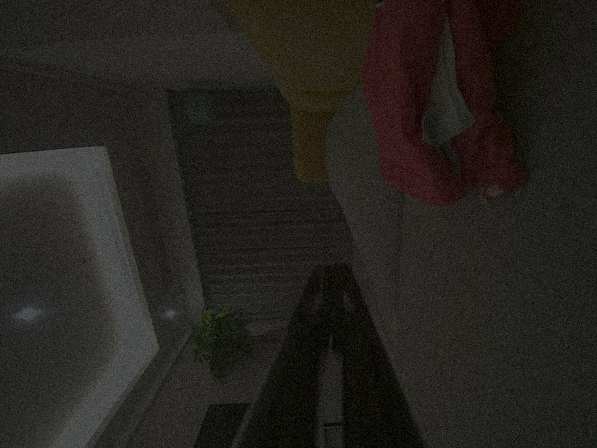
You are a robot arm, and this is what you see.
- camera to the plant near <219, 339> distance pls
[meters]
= 3.36
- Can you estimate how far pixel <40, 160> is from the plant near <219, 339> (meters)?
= 2.22
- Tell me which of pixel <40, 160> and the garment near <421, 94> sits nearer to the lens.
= garment near <421, 94>
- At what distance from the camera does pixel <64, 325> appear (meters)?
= 2.48
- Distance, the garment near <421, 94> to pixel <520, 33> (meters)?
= 0.06
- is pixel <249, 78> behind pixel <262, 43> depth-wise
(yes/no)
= Yes.
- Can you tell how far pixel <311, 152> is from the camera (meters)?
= 2.85
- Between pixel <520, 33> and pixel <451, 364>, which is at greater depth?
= pixel <451, 364>
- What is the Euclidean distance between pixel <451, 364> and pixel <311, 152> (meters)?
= 2.73
